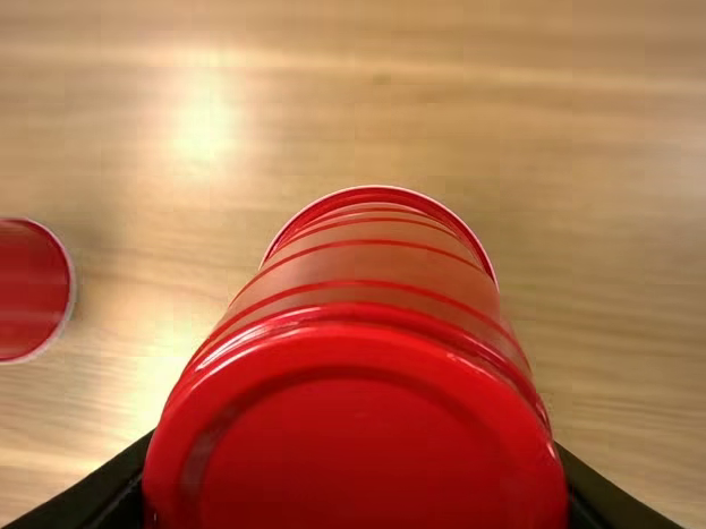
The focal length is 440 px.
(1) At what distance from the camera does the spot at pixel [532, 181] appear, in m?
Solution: Approx. 0.272m
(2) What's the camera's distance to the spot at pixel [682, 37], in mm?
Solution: Approx. 276mm
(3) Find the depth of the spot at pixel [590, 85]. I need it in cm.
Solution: Approx. 27.6cm
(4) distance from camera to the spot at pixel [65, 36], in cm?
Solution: Approx. 30.4cm
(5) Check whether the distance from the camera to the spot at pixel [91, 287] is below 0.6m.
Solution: Yes
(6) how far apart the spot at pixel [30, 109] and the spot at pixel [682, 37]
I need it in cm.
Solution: Approx. 43.2cm
